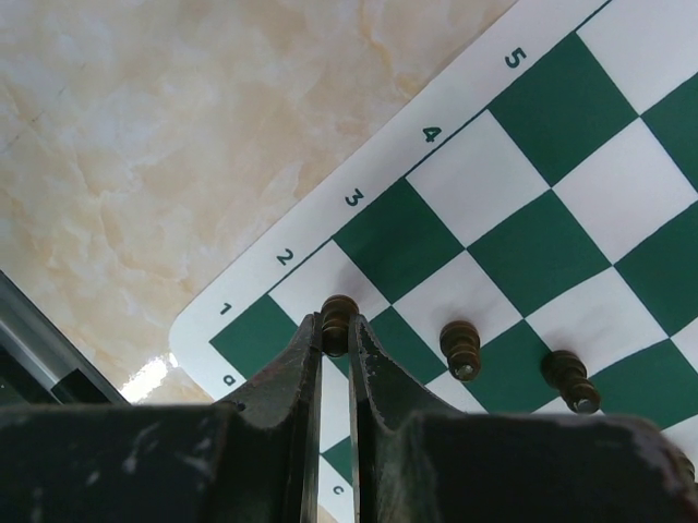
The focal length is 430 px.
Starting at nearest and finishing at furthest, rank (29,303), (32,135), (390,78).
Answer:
1. (390,78)
2. (32,135)
3. (29,303)

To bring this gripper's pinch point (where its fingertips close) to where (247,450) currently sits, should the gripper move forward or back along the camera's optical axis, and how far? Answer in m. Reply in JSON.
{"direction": "back", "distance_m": 0.110}

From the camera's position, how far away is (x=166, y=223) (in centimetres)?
17.9

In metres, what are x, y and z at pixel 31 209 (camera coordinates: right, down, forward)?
(-0.140, -0.024, 0.185)

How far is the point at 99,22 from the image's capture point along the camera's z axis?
0.525ft

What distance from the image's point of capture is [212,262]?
0.181 m

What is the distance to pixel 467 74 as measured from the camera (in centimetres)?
14.7

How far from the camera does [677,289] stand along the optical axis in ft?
0.515

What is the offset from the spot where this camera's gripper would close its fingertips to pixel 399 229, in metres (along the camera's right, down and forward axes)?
(0.023, -0.034, 0.017)

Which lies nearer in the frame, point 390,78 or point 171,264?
point 390,78

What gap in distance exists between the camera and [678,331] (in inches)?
6.33

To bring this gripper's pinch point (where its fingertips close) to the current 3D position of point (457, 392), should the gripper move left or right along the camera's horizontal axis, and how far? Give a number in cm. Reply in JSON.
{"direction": "right", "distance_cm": 5.0}

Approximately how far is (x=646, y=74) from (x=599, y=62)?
0.052 ft

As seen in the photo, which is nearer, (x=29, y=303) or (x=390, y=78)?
(x=390, y=78)

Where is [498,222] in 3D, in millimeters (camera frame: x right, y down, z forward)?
(56, -16, 160)

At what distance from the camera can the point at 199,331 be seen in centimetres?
19.0

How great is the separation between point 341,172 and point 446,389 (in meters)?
0.101

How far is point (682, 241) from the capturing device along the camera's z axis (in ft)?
0.500

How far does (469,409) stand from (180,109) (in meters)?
0.170

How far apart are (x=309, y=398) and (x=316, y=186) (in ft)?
0.332

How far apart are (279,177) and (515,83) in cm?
9.1

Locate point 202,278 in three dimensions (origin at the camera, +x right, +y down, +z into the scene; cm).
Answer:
(-6.3, 0.6, 18.4)

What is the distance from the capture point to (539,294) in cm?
16.5

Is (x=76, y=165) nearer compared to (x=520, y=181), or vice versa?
(x=520, y=181)

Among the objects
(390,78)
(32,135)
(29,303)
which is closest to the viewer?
(390,78)

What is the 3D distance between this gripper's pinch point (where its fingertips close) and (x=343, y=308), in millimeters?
13
